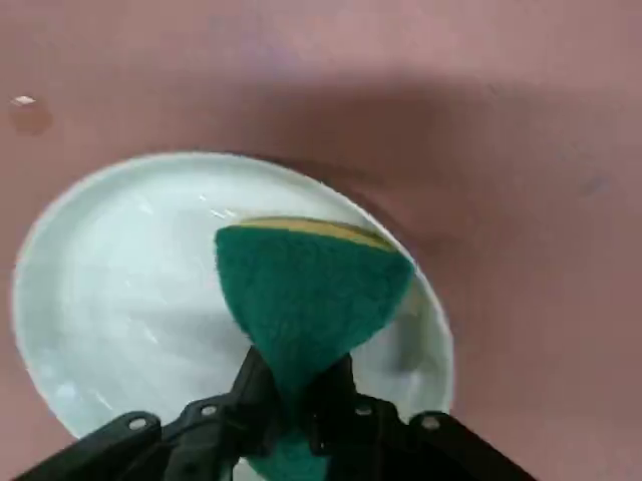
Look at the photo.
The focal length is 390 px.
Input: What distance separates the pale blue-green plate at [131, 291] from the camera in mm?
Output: 172 millimeters.
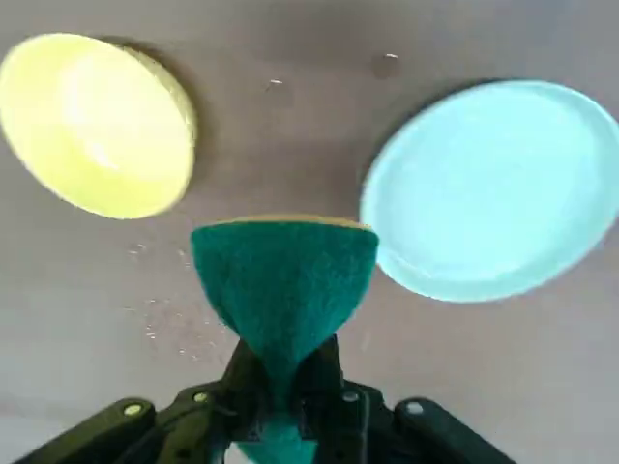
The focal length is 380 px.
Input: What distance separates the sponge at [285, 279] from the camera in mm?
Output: 119 millimeters.
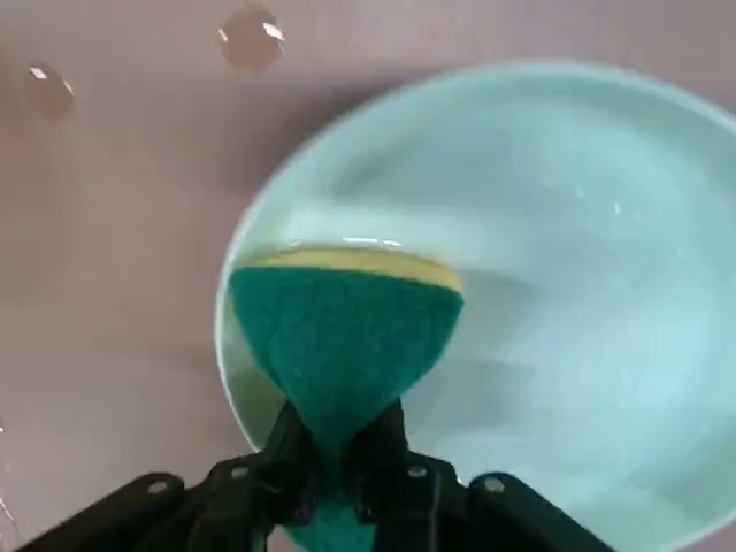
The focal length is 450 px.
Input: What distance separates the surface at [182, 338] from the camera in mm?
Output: 176 millimeters.
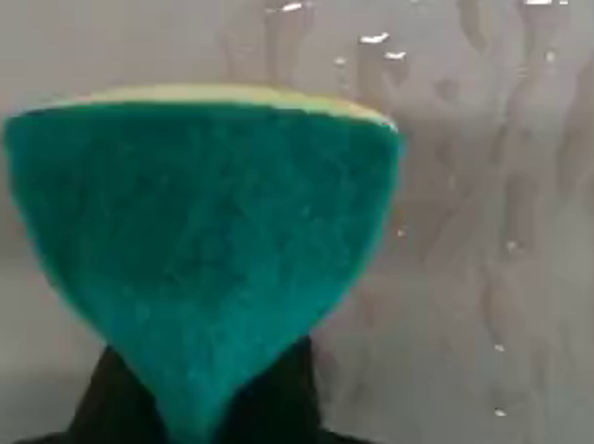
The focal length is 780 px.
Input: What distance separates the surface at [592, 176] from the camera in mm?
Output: 157 millimeters.
